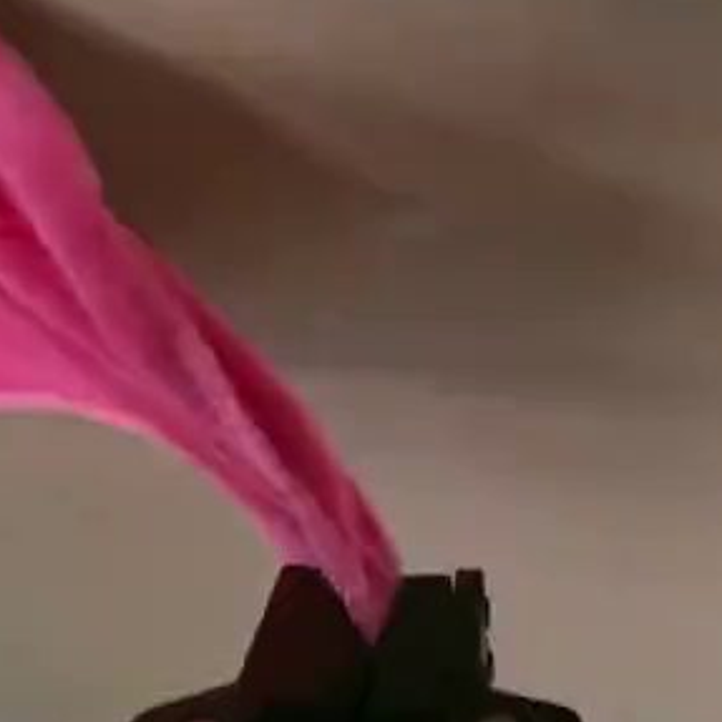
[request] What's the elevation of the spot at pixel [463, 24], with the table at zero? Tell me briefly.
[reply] Its height is 0 mm.
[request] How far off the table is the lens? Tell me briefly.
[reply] The camera is at 222 mm.
